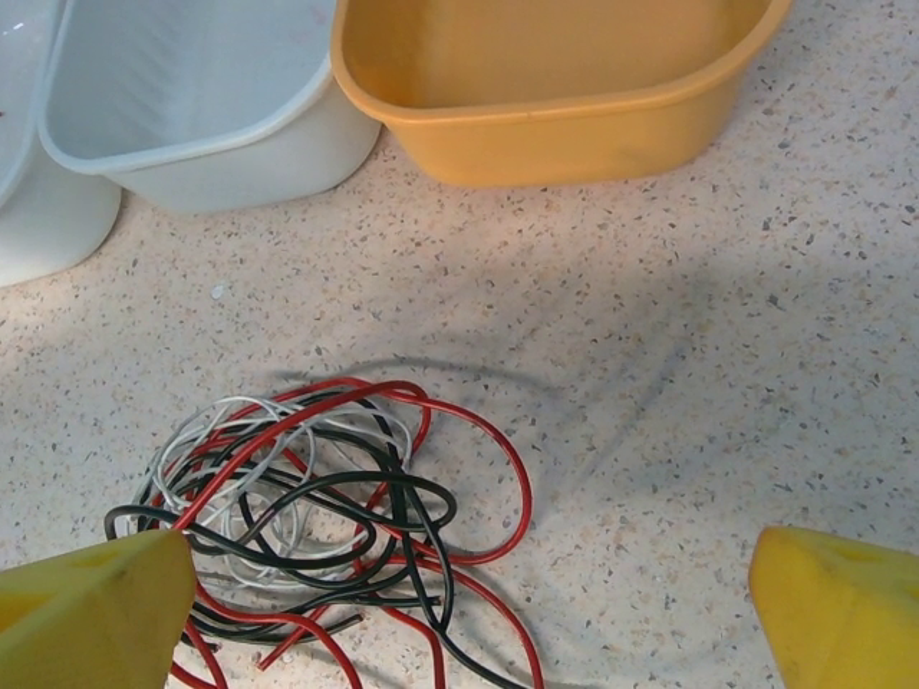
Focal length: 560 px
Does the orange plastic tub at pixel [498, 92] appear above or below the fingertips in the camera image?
above

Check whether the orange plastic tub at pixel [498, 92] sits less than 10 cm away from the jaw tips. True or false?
false

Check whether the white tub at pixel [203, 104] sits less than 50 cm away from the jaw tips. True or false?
true

